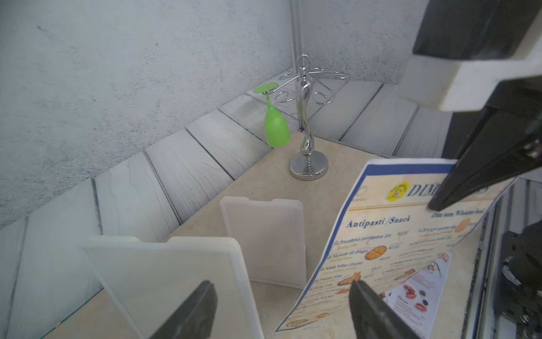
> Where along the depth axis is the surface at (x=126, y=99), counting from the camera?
0.437 meters
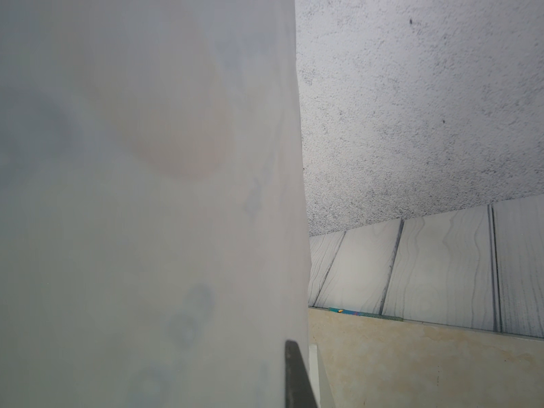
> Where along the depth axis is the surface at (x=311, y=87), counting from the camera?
0.375 meters
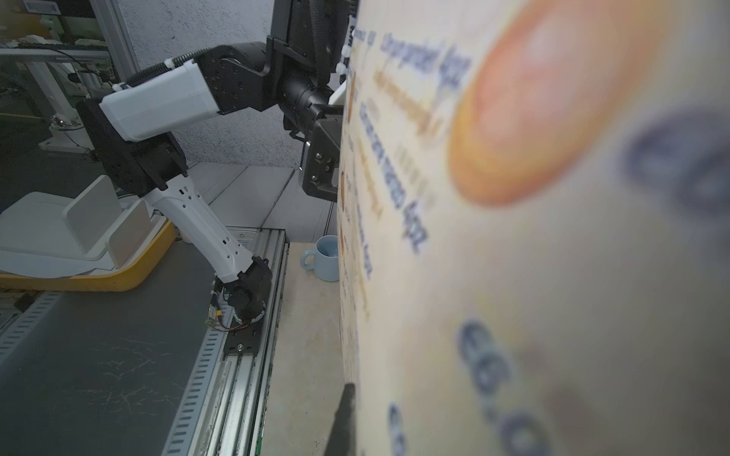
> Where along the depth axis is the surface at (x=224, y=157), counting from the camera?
0.686 meters
